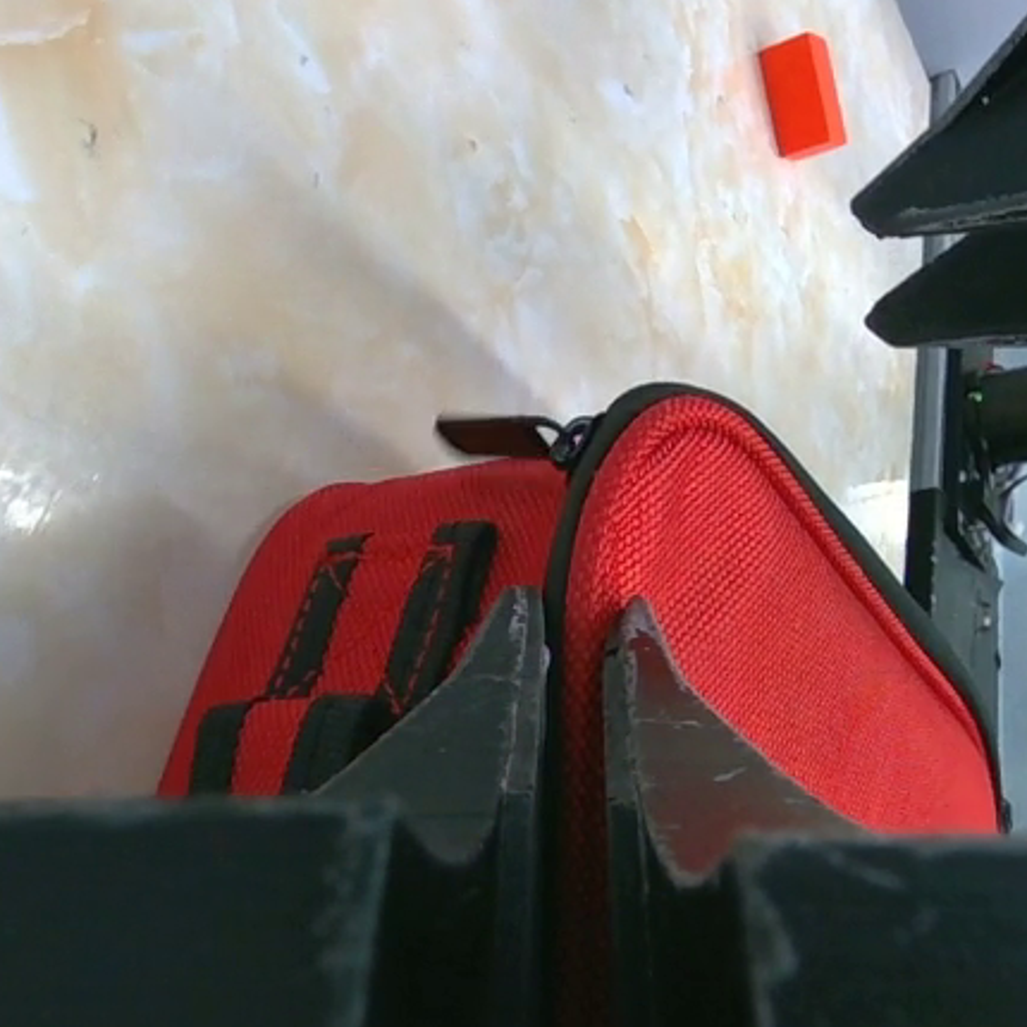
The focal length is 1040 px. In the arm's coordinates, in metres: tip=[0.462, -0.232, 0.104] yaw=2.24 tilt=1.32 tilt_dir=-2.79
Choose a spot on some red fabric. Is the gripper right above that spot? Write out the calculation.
Red fabric: at (495, 490)
Where the gripper would land: (230, 668)
Gap right in the image ~ 0.004 m
Gap up in the image ~ 0.025 m
Image right, in the arm's axes = (cos(yaw), sin(yaw)) = (cos(2.24), sin(2.24)) = (-0.620, 0.784)
Image up, in the arm's axes = (-sin(yaw), cos(yaw)) = (-0.784, -0.620)
Move = gap right * image right + gap up * image up = 0.004 * (-0.620, 0.784) + 0.025 * (-0.784, -0.620) = (-0.022, -0.012) m
Target = tip + move = (0.462, -0.232) + (-0.022, -0.012) = (0.440, -0.244) m
Distance to move = sqrt((-0.022)**2 + (-0.012)**2) = 0.025 m
Lined up (within 0.02 m)? 0.025 >= 0.02, so no
